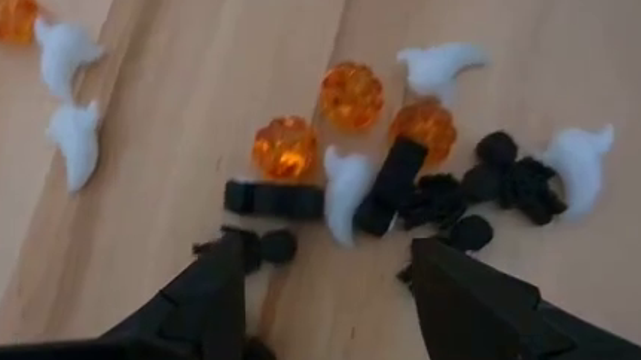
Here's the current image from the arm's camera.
I'd like to know the width of the orange trinket at (286, 140). (Unit: mm) No need to be exact. Tell me briefly.
Answer: 22mm
